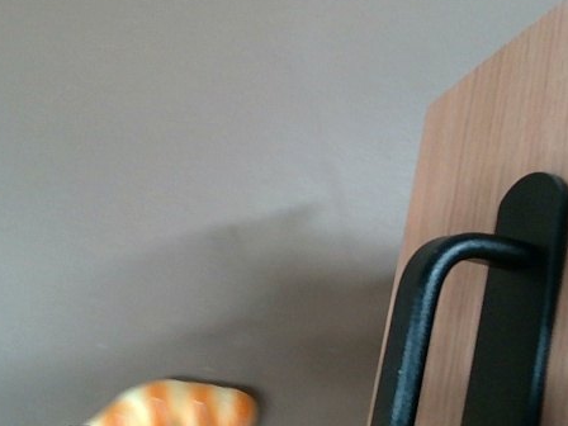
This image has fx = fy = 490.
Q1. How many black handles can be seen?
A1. There is one black handle.

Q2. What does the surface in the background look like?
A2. A plain, smooth grey surface

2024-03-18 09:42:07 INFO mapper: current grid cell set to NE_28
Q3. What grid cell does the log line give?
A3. The log line gives the grid cell as NE_28.

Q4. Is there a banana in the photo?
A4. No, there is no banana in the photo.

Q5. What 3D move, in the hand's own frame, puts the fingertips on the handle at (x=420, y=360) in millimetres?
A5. 48 millimetres right; 33 millimetres up; 41 millimetres back.

